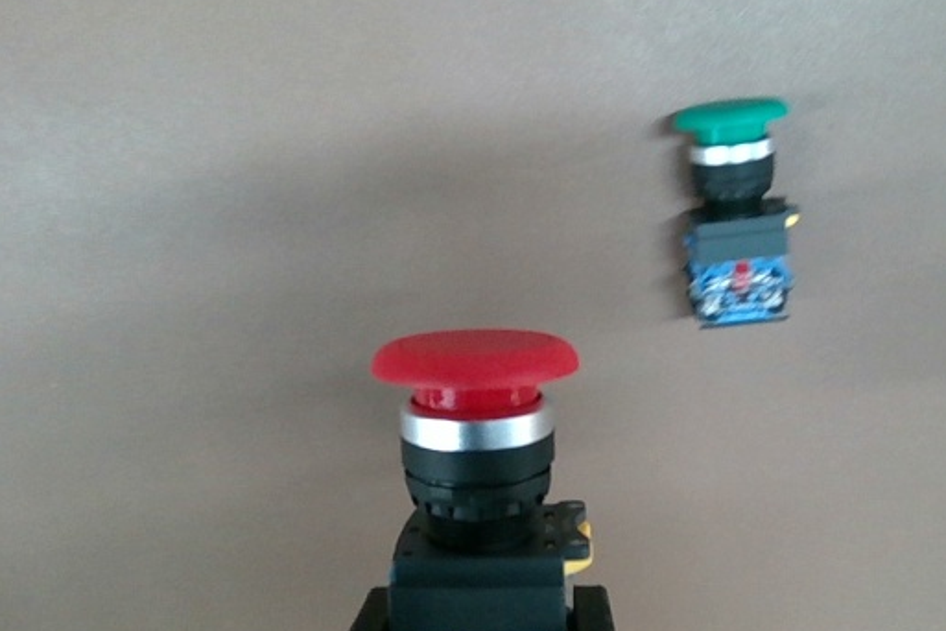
Query: To increase the gap between the green-capped button at <736, 120> and the red cap at <465, 373> by moving only the green-capped button at <736, 120>, do I sweep it right or left in the image?
Result: right
Query: With fake shallow focus locked on the nearest part of the scene, which of the green-capped button at <736, 120> or the red cap at <465, 373> would look crisper?
Result: the red cap
Query: For someone standing in front of the camera and facing it, is the green-capped button at <736, 120> to their left or right?
Result: left
Query: Printing this photo line by line beginning at the top, would the red cap at <465, 373> start printing later than the green-capped button at <736, 120>?
Result: yes
